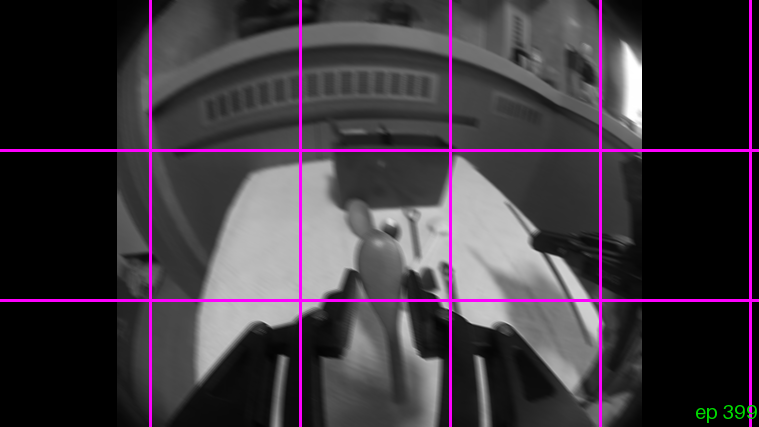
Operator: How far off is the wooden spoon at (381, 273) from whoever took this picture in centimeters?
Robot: It's about 11.5 cm away.
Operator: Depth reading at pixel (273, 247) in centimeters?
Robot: Looks like 24.8 cm.
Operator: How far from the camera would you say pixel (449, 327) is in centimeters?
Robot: 6.4 cm.
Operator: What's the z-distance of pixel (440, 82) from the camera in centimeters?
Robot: Depth: 40.2 cm.
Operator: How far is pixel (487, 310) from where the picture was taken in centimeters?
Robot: 19.2 cm.
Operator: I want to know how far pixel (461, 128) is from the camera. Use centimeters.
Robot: Around 49.6 cm.
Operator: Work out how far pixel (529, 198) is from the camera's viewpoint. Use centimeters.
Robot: About 74.6 cm from the camera.
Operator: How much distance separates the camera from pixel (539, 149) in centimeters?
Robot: The depth is 59.8 cm.
